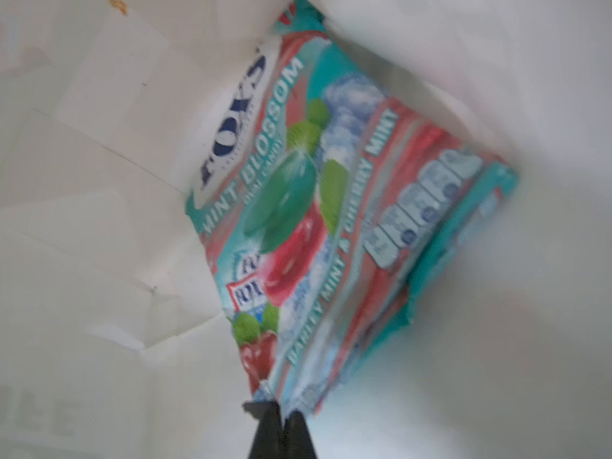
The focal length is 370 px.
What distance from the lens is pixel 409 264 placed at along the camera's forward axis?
133mm

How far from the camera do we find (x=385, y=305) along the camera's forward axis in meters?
0.137

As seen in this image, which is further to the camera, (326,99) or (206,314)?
(206,314)

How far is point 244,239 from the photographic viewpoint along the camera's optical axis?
0.573ft

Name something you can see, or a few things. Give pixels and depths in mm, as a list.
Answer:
- teal-red snack pouch (323, 204): 148 mm

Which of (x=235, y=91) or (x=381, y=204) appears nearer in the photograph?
(x=381, y=204)

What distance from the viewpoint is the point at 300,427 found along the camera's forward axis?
83mm

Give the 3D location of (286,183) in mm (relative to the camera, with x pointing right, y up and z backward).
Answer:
(-9, 19, -164)

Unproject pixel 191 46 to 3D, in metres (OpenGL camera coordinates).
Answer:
(-0.061, 0.091, -0.191)

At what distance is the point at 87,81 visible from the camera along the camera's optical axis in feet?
0.592

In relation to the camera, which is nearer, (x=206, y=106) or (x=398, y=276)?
(x=398, y=276)

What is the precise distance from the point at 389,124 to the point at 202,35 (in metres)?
0.116

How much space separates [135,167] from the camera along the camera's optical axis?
220mm

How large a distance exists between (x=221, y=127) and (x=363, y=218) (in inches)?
4.44

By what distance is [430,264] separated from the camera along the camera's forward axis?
13.6 centimetres

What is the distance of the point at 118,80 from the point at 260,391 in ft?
0.523

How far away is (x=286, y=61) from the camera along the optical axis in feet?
0.568

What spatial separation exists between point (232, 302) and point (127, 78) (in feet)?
0.403
